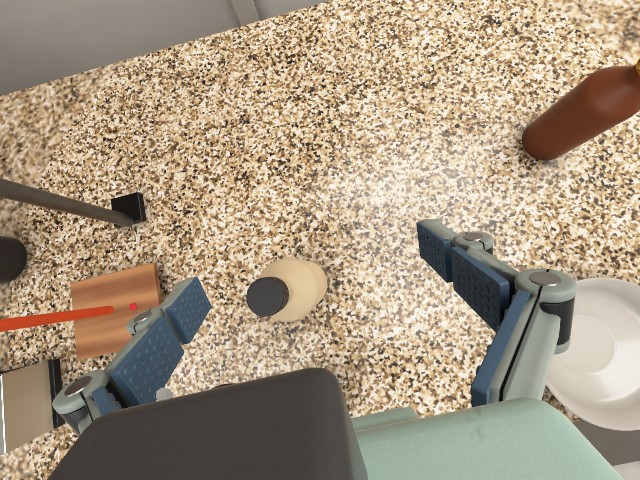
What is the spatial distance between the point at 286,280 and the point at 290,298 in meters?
0.018

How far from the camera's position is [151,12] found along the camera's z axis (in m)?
0.782

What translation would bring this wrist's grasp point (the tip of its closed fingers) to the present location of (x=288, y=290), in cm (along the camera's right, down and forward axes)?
(-2.1, 2.8, 6.7)

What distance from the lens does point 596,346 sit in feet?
1.211

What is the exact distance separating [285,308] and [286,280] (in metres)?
0.029

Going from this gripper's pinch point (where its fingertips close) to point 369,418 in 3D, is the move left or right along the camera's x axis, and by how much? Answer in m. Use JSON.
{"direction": "right", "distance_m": 0.016}

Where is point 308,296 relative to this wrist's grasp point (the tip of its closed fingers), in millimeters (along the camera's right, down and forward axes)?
(-5, 42, 111)

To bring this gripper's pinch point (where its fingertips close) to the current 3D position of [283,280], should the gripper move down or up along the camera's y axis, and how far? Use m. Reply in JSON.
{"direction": "down", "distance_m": 0.022}

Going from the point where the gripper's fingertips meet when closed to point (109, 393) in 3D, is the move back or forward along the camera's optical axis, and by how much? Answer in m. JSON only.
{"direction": "back", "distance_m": 0.070}

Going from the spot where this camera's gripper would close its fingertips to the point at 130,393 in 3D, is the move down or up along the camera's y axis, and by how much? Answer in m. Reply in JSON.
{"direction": "down", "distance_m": 0.043}

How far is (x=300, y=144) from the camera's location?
451 mm

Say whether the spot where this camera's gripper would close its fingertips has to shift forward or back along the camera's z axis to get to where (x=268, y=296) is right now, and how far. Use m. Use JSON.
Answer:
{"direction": "forward", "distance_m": 0.049}

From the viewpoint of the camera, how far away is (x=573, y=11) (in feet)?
1.455

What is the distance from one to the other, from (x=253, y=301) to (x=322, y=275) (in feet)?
0.518

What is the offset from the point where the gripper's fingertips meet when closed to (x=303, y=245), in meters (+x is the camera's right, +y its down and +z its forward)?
(-0.019, -0.008, 0.256)

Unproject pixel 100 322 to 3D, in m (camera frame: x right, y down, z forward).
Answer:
(-0.336, 0.126, 0.415)

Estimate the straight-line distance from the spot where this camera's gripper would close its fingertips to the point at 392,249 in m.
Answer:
0.271

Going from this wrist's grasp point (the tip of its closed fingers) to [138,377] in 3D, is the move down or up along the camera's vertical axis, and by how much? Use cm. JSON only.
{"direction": "down", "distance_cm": 3.9}

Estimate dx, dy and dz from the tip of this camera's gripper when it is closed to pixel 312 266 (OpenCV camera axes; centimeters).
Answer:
(-0.3, 1.6, 16.0)

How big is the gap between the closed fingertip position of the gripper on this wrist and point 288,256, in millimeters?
260
